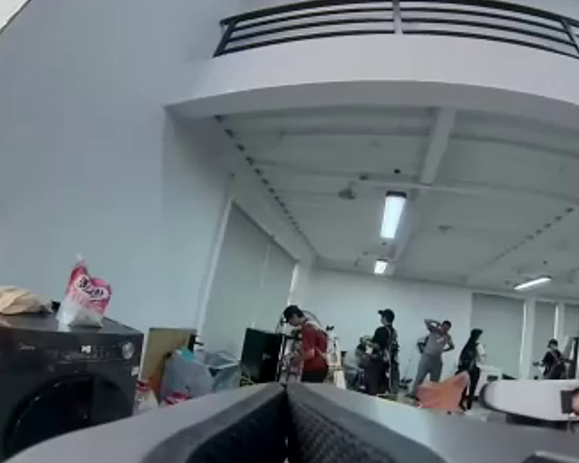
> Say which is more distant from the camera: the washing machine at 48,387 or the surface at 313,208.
The surface at 313,208.
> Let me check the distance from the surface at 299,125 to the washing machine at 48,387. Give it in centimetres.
236.8 centimetres.
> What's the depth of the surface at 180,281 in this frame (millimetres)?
2218 millimetres.
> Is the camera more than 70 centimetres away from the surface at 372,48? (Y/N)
Y.
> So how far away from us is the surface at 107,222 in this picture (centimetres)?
150.6 centimetres.
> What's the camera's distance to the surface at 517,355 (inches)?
176.1 inches.
